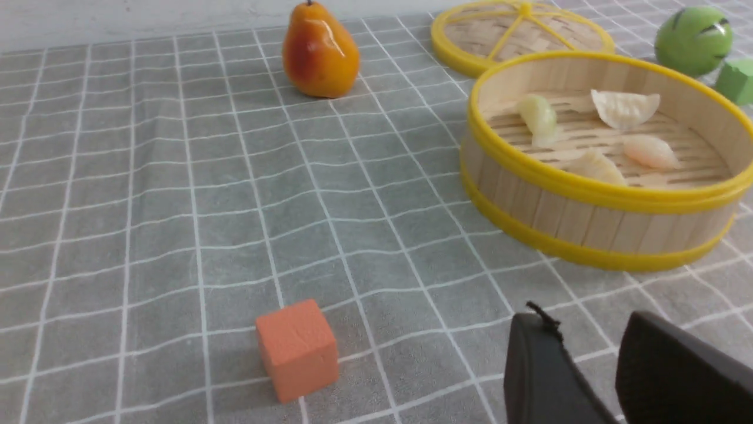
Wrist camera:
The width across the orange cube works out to 3.9 centimeters.
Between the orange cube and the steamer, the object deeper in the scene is the steamer.
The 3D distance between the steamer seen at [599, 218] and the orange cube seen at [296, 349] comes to 21.5 centimeters.
